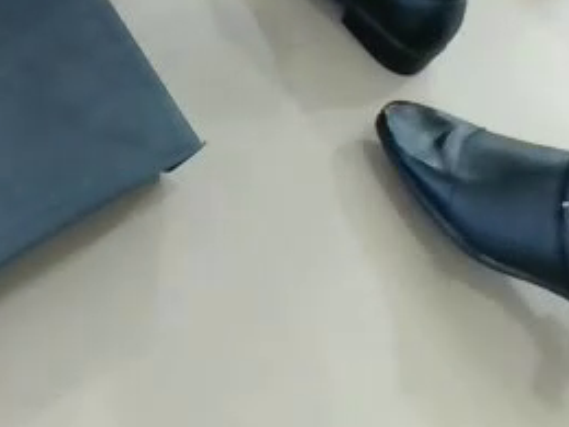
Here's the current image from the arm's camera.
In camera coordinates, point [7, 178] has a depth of 404 millimetres.
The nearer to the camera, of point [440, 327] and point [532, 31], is point [440, 327].
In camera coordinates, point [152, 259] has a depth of 490 millimetres.
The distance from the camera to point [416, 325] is 538 millimetres.
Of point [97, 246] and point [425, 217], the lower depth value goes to point [97, 246].
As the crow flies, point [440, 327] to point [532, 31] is 373 millimetres.
